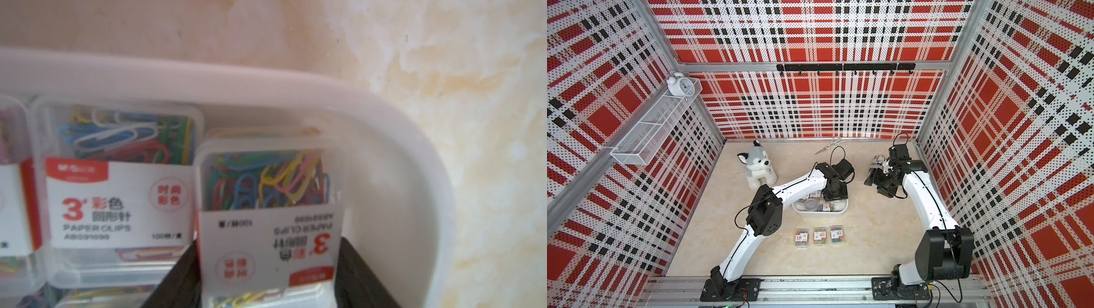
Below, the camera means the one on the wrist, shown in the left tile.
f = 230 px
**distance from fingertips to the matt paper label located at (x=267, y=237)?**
1.0 inches

